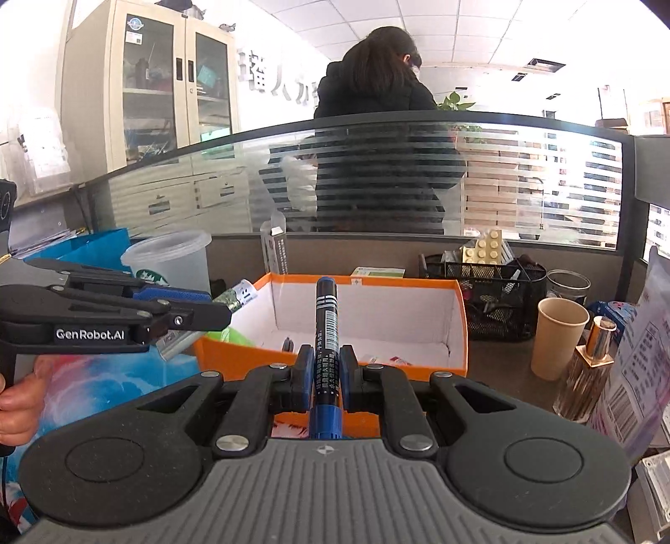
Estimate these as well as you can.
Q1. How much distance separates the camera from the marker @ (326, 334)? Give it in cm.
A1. It's about 13.3 centimeters away.

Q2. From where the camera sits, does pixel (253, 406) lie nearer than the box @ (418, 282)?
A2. Yes

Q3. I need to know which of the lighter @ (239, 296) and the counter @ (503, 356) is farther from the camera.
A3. The counter, by depth.

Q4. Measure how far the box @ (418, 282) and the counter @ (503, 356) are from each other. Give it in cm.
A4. Somewhere around 17.4 centimeters.

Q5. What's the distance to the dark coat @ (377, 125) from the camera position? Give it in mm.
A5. Looks like 490 millimeters.

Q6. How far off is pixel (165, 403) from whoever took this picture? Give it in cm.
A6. 7.1 centimeters or so.

